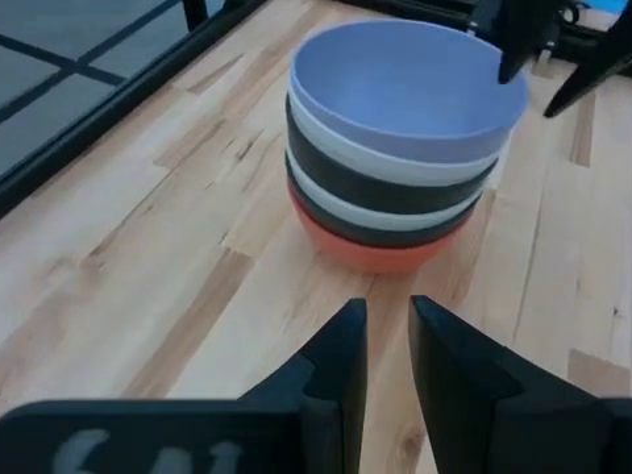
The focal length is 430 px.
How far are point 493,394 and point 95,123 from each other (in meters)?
0.492

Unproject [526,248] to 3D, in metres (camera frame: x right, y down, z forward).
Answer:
(0.194, 0.010, 0.380)

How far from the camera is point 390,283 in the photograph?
357mm

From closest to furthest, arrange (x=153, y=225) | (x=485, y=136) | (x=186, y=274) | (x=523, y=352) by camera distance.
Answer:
(x=485, y=136) → (x=523, y=352) → (x=186, y=274) → (x=153, y=225)

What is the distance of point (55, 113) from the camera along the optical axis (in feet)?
5.972

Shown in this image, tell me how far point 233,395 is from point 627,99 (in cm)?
58.8

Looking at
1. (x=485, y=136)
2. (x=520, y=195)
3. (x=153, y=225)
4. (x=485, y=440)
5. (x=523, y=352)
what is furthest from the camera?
(x=520, y=195)

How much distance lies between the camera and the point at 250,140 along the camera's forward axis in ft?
1.527

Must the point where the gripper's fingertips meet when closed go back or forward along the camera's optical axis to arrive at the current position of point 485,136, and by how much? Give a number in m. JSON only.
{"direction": "forward", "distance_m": 0.117}

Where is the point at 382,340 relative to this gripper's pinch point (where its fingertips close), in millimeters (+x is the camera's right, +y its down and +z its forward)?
(34, 60, 219)

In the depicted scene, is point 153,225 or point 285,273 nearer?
point 285,273

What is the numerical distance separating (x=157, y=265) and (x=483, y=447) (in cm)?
34.6

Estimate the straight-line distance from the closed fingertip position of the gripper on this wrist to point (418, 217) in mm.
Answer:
167

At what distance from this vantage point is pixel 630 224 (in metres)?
0.397

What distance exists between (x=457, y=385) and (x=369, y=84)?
0.914 feet

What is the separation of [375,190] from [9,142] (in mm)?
1927

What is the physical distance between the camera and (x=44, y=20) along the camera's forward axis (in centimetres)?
228.9

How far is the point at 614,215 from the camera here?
40.4cm

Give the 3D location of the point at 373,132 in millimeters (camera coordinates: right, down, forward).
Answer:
(30, -55, 223)

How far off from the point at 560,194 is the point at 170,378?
40.0 cm

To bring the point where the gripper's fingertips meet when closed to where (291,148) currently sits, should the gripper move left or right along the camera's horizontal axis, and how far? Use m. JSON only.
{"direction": "left", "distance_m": 0.033}

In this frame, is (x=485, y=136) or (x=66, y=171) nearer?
(x=485, y=136)

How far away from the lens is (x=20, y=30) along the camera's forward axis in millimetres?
2217

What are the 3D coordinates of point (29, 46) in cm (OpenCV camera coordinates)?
(-136.3, -90.8, 212.6)

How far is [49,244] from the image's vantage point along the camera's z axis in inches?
14.99

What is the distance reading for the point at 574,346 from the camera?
32.2 cm

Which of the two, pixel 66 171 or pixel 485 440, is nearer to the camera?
pixel 485 440
